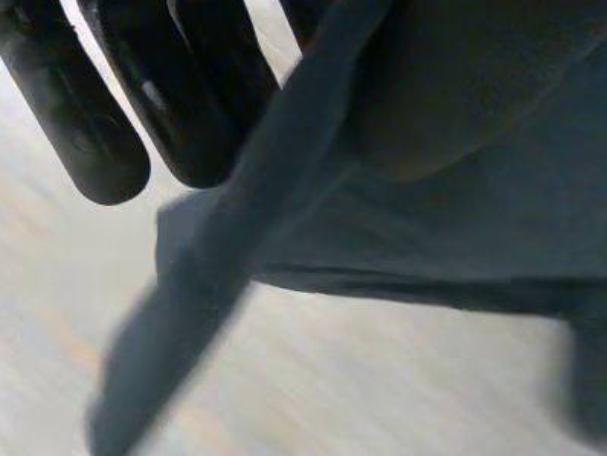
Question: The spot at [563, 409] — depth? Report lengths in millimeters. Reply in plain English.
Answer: The spot at [563, 409] has a depth from the camera of 524 millimeters.

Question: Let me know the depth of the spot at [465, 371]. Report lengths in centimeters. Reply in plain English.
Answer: The camera is separated from the spot at [465, 371] by 53.7 centimeters.

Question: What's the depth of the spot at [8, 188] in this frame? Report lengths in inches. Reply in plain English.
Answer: The spot at [8, 188] is at a depth of 24.3 inches.

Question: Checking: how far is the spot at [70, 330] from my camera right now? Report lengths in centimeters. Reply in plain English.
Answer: The spot at [70, 330] appears at a camera distance of 58.0 centimeters.

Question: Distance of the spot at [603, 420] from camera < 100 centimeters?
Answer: Yes

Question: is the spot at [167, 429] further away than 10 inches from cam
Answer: Yes

